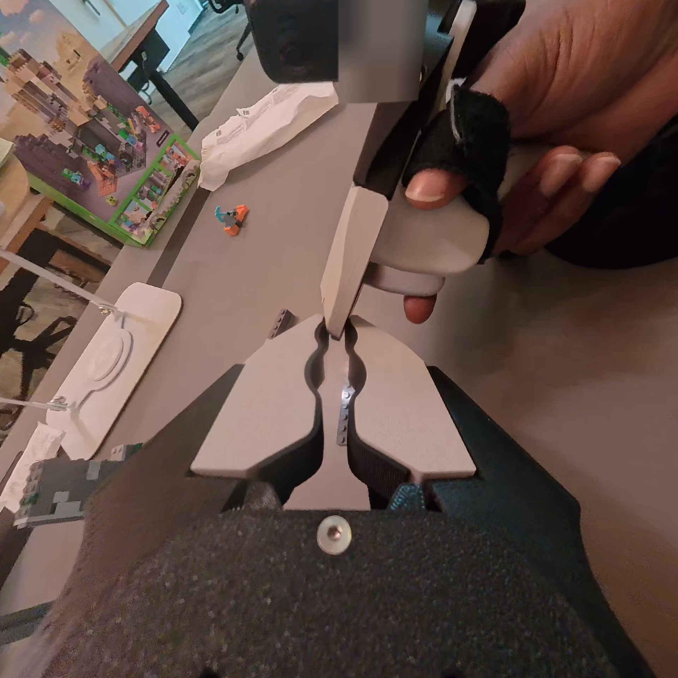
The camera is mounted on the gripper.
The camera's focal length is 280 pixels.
[request] Find the depth of the point at (x=420, y=465). (Unit: inches) Number only.
[reply] 2.5
[request] Work out whether the point at (x=581, y=255) or the point at (x=21, y=34) is the more distant one.
[reply] point at (x=21, y=34)
[request] The point at (x=209, y=63) vs the point at (x=180, y=214): is the first one nearer the camera?
[reply] No
[request] Would you say the point at (x=14, y=251) is behind the point at (x=317, y=229), depth-wise, from the camera's view?
[reply] Yes
